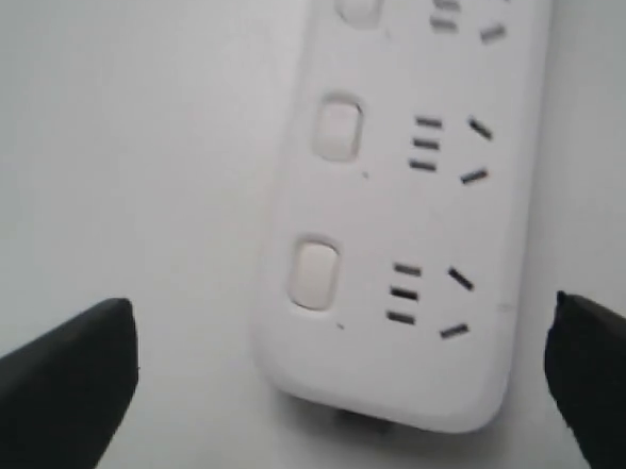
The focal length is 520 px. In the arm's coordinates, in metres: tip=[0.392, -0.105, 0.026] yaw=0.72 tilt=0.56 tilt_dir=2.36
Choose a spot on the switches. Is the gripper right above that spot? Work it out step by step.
Switches: pixel (313, 273)
Where the gripper would land: (348, 350)
Offset right in the image: about -0.011 m
Offset up in the image: about 0.021 m
Image right, in the arm's axes = (cos(yaw), sin(yaw)) = (cos(0.72), sin(0.72)) = (0.752, 0.659)
Image up, in the arm's axes = (-sin(yaw), cos(yaw)) = (-0.659, 0.752)
Move = offset right * image right + offset up * image up = -0.011 * (0.752, 0.659) + 0.021 * (-0.659, 0.752) = (-0.022, 0.009) m
New position = tip + move = (0.392, -0.105) + (-0.022, 0.009) = (0.370, -0.096) m
Distance to move = sqrt((-0.022)^2 + 0.009^2) = 0.024 m
Lined up (within 0.02 m)? 0.024 >= 0.02, so no
